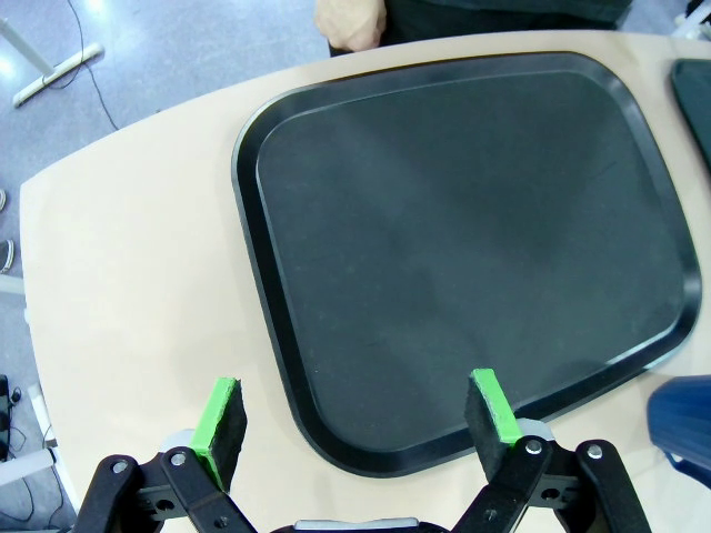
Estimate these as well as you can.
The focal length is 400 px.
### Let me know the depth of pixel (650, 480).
approximately 0.240m

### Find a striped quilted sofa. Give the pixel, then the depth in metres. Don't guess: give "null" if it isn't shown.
null

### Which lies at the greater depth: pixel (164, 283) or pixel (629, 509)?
pixel (164, 283)

